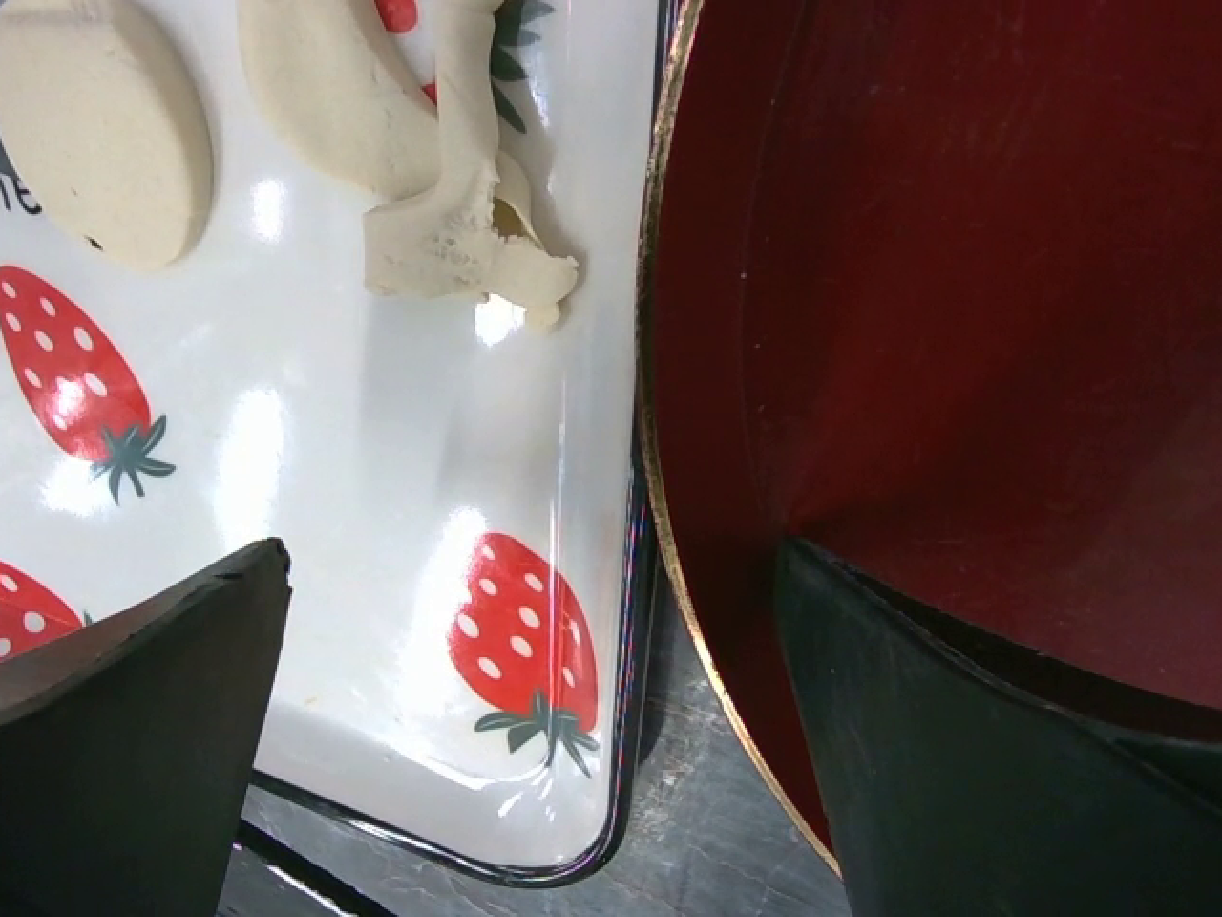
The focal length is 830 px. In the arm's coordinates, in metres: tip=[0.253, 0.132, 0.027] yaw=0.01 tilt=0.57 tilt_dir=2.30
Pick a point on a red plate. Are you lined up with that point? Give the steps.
Red plate: pixel (997, 335)
Where the gripper would land: (568, 507)
Gap right in the picture ≈ 0.068 m
Gap up in the picture ≈ 0.044 m
Picture right, in the arm's axes = (cos(yaw), sin(yaw)) = (cos(0.01), sin(0.01)) = (1.000, 0.010)
Picture up, in the arm's axes = (-sin(yaw), cos(yaw)) = (-0.010, 1.000)
Move = gap right × picture right + gap up × picture up = 0.068 × (1.000, 0.010) + 0.044 × (-0.010, 1.000) = (0.068, 0.045) m
Target = tip + move = (0.253, 0.132) + (0.068, 0.045) = (0.321, 0.177) m
Distance to move = √(0.068² + 0.045²) = 0.082 m
Lined up (within 0.02 m)? 0.082 ≥ 0.02, so no
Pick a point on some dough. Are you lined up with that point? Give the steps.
Dough: pixel (86, 81)
Where the gripper would land: (568, 507)
Gap right in the picture ≈ -0.105 m
Gap up in the picture ≈ 0.077 m
Picture right, in the arm's axes = (cos(yaw), sin(yaw)) = (cos(0.01), sin(0.01)) = (1.000, 0.010)
Picture up, in the arm's axes = (-sin(yaw), cos(yaw)) = (-0.010, 1.000)
Move = gap right × picture right + gap up × picture up = -0.105 × (1.000, 0.010) + 0.077 × (-0.010, 1.000) = (-0.106, 0.076) m
Target = tip + move = (0.253, 0.132) + (-0.106, 0.076) = (0.147, 0.208) m
Distance to move = √((-0.106)² + 0.076²) = 0.130 m
Lined up (within 0.02 m)? 0.130 ≥ 0.02, so no
